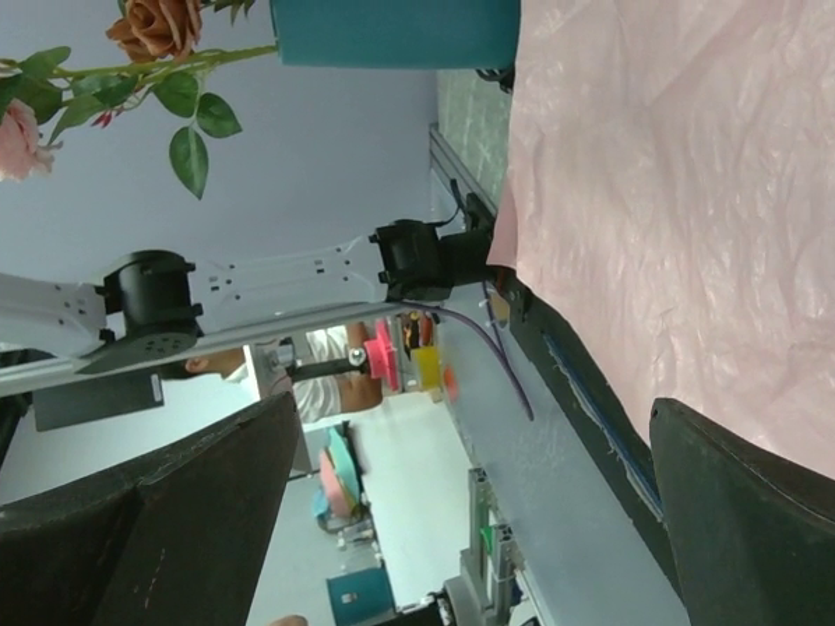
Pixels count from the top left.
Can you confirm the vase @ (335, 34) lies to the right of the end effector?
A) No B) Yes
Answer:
A
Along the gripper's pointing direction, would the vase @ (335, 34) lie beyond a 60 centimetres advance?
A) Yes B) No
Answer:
B
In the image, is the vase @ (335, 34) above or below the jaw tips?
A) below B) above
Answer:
B
